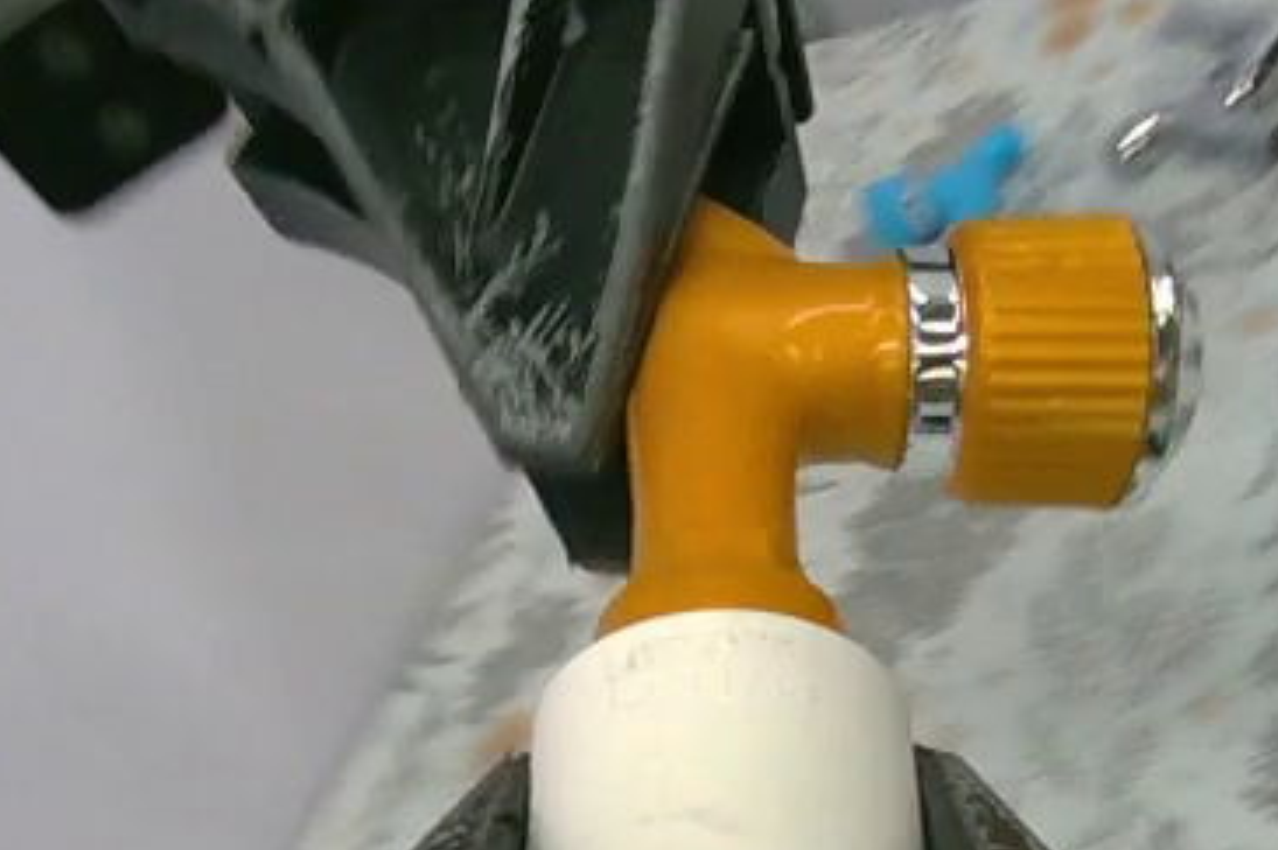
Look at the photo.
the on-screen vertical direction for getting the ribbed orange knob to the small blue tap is up
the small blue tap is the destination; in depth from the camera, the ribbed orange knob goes farther
